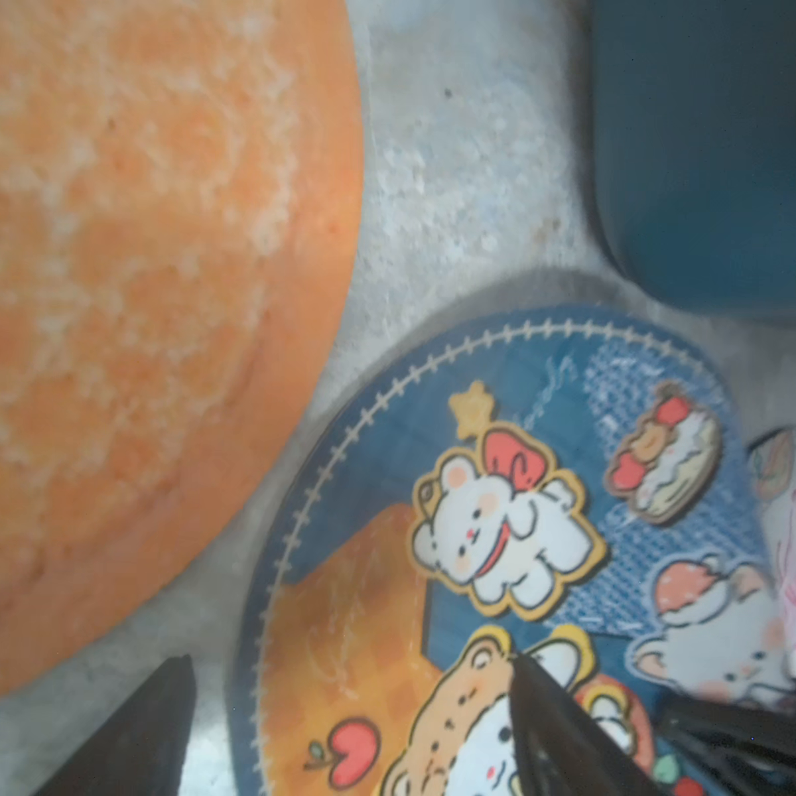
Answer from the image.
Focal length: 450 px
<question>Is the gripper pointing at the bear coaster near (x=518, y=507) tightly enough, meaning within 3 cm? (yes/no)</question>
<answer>no</answer>
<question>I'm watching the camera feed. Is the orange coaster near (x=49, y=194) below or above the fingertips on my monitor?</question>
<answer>above</answer>
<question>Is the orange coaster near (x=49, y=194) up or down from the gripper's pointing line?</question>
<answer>up</answer>
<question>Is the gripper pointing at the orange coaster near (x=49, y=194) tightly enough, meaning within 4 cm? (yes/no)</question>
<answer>no</answer>
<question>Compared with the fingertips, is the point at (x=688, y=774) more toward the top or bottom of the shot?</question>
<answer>bottom</answer>
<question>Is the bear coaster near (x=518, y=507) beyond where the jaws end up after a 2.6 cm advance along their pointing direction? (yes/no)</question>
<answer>yes</answer>
